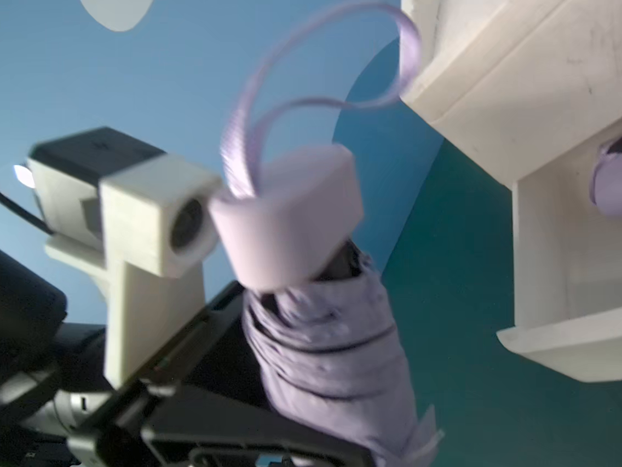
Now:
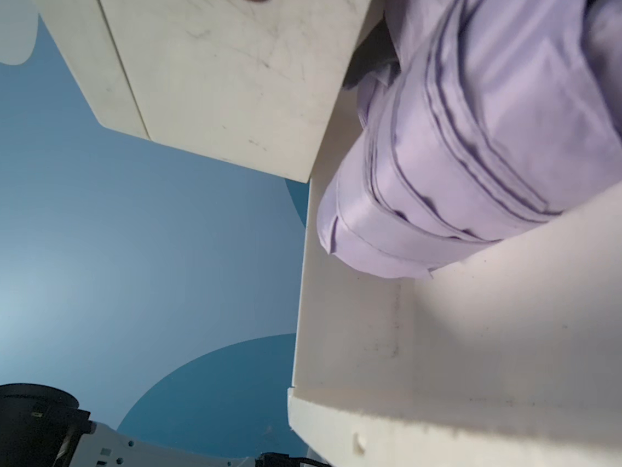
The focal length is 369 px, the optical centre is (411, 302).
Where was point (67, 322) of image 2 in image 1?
[70, 290]
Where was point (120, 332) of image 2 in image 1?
hidden
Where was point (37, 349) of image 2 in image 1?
hidden
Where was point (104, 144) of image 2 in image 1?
[175, 129]
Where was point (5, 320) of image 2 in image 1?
hidden
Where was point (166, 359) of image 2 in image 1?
hidden
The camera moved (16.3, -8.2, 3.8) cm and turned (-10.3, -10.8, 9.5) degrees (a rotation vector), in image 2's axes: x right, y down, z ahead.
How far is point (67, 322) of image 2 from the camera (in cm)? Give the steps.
Same point in image 1: (70, 290)
Lens distortion: small
Corrected for the turn = (70, 290) rotated by (10.3, 10.8, -9.5) degrees = (176, 273)
Disparity in x = 176 - 67 = 109 px
Pixels from centre = 176 - 411 = -235 px
Depth = (focal length * move right - pixels from centre * move ahead) / disparity = (369 * 16.3 - (-235) * 3.8) / 109 = (6014.7 - (-893)) / 109 = 6907.7 / 109 = 63.4 cm
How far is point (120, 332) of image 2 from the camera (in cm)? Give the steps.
Same point in image 1: hidden, so can't triangulate
Depth by eye ≈ 66.1 cm
